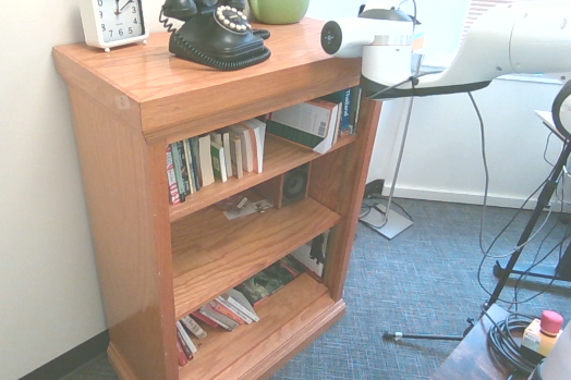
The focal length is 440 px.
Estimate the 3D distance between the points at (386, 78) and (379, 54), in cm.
4.8
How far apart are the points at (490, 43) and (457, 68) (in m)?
0.072
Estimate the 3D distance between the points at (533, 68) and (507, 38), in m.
0.058
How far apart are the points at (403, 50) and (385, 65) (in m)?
0.044
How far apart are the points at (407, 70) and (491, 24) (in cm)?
20.4
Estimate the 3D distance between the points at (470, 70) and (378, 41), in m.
0.187
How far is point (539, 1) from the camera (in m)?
0.642
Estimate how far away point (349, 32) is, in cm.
86.8
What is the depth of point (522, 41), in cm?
63.7
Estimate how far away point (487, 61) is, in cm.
69.2
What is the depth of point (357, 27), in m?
0.863
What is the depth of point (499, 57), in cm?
67.3
